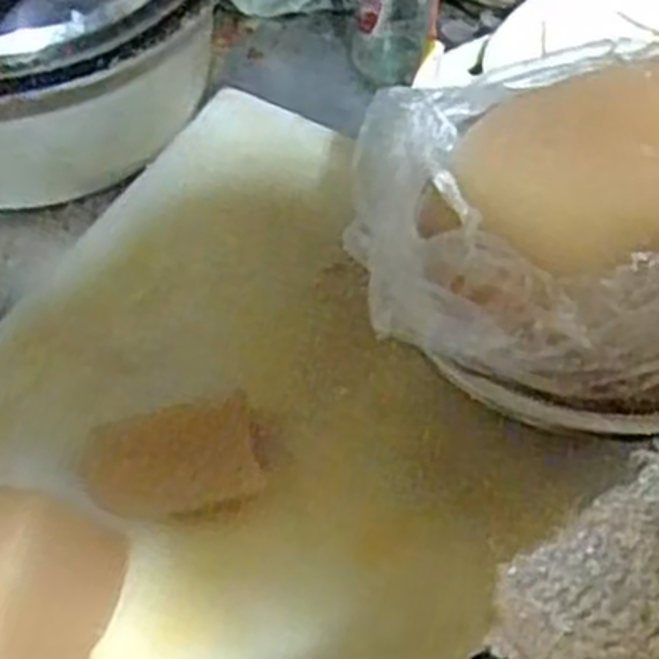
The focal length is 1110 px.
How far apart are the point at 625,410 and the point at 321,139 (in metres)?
0.328

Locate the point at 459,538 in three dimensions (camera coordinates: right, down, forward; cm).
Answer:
(7.2, 11.4, 61.3)

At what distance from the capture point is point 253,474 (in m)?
0.635

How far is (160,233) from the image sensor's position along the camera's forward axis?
76.1cm

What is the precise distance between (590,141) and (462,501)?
0.236m

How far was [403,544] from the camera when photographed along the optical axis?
61.5 centimetres

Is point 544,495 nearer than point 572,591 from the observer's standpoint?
No

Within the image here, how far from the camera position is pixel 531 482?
62.5 cm

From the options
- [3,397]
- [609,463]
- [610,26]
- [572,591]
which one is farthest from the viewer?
[610,26]

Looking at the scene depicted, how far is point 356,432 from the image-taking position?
65.7 centimetres

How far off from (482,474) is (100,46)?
1.131ft

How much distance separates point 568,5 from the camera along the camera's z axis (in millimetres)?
831

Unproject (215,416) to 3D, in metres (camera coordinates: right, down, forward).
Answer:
(-0.066, 0.050, 0.663)

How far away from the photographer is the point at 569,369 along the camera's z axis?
565 mm

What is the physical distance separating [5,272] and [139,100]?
0.491ft

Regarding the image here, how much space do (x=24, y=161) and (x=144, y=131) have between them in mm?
84

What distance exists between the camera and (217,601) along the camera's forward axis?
614mm

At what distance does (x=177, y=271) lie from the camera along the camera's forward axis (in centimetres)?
74.6

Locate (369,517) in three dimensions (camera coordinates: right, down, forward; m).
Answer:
(0.023, 0.103, 0.621)

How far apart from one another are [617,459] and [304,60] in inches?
17.33

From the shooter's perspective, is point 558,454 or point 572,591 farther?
point 558,454

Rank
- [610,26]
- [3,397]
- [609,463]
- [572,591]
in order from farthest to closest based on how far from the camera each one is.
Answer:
[610,26] → [3,397] → [609,463] → [572,591]

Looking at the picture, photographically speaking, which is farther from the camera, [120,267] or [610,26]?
[610,26]
